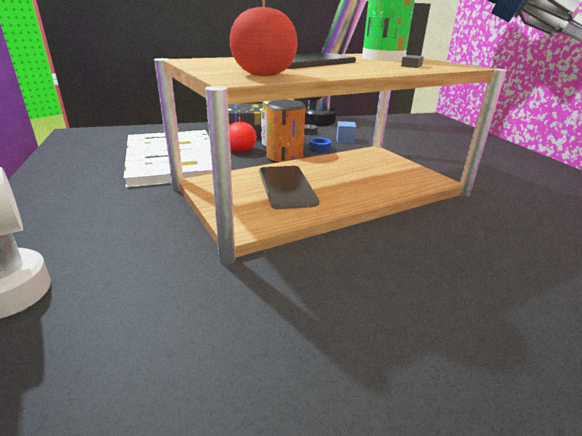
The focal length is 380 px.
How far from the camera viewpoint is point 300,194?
563mm

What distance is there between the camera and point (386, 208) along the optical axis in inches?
21.95

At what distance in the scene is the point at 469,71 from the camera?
51.5 centimetres

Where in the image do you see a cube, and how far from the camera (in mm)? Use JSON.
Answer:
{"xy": [345, 132], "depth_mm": 852}

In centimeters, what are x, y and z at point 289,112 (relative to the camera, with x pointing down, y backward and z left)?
(-19.3, -68.5, 0.3)

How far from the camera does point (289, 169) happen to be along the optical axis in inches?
25.48

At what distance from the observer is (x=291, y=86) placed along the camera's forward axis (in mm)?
394

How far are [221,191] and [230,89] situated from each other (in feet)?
0.34

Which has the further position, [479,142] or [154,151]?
[154,151]

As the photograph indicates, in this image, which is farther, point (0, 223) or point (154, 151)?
point (154, 151)

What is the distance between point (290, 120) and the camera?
2.276 ft

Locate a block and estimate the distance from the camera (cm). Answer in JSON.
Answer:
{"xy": [412, 61], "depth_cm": 52.5}

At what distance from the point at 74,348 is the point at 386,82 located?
1.416 ft

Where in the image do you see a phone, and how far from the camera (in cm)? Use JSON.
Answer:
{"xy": [320, 60], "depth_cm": 50.9}

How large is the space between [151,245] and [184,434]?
0.26m

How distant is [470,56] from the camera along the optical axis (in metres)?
1.01

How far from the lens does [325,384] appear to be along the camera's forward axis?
1.006 feet

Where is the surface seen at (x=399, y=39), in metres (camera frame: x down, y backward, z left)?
(-0.275, -0.579, -0.167)

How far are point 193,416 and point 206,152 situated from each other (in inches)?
21.02

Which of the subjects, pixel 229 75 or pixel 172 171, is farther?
pixel 172 171

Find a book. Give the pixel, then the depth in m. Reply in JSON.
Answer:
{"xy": [154, 158], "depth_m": 0.696}
